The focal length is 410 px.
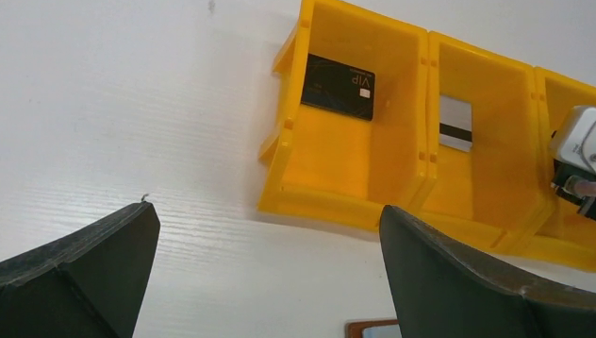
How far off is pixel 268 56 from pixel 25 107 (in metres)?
0.213

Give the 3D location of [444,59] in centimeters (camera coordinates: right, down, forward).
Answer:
(13.7, -10.2, 38.8)

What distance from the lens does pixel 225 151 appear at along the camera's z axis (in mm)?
356

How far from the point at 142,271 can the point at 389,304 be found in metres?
0.287

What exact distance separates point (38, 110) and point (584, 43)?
2.150ft

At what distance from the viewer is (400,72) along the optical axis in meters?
0.382

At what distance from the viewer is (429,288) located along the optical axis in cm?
9.9

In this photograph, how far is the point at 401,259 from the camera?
12.2 centimetres

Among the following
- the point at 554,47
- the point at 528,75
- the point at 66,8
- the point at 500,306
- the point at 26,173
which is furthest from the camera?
the point at 554,47

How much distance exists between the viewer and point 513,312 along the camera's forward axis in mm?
64

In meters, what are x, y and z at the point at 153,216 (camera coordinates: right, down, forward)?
(-0.052, 0.017, 0.144)

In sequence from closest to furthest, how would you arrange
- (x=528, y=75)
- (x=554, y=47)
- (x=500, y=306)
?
1. (x=500, y=306)
2. (x=528, y=75)
3. (x=554, y=47)

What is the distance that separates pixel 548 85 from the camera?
16.15 inches

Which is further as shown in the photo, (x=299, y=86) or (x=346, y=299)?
(x=346, y=299)

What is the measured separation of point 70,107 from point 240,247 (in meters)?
0.180

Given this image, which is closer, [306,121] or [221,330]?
[221,330]

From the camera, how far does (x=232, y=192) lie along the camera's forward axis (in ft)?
1.145

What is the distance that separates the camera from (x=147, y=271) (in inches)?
5.39

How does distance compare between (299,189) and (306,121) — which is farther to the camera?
(306,121)

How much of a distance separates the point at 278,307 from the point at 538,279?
10.99 inches

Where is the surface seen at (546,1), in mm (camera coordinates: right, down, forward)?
(335, -226, 561)

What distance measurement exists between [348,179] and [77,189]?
9.09 inches

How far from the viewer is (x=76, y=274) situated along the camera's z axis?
0.295ft
